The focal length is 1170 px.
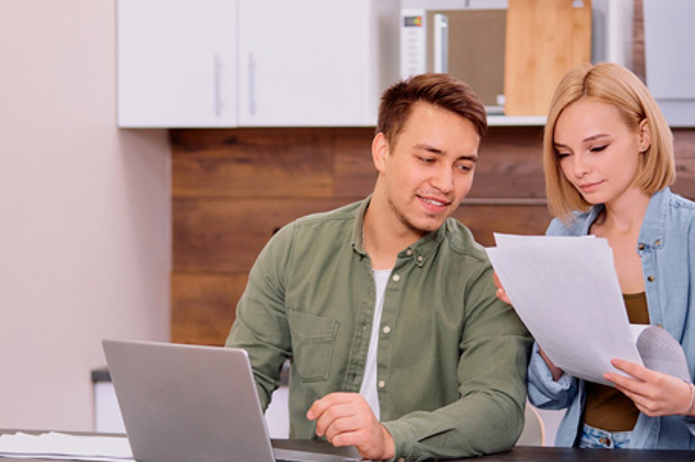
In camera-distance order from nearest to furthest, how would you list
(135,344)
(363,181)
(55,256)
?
1. (135,344)
2. (55,256)
3. (363,181)

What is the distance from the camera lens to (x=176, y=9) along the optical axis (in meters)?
3.47

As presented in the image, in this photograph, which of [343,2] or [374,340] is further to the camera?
[343,2]

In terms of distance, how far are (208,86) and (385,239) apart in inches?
56.9

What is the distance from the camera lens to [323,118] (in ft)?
11.2

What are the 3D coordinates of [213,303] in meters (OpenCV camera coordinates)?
(-0.44, 0.24, 3.86)

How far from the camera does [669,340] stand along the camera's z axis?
69.0 inches

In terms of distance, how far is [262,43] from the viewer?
342cm

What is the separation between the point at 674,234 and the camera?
6.41 ft

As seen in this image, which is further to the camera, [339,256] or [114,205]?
[114,205]

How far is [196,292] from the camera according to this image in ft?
12.7

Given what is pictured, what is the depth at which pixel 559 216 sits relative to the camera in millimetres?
2049

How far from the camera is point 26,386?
9.85 feet

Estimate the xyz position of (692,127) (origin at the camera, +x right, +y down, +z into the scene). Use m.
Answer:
(1.00, -0.30, 3.42)

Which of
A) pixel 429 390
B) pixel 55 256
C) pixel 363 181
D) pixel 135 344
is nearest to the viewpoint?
pixel 135 344

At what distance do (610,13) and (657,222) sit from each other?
1456mm

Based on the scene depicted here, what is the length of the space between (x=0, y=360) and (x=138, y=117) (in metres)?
0.93

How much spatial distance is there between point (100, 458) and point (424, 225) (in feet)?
2.24

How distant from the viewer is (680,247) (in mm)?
1942

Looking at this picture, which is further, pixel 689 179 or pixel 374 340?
pixel 689 179

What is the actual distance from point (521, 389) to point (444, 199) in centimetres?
36

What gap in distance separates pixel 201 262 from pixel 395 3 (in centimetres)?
105

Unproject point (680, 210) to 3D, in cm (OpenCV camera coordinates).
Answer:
(56, -3, 197)
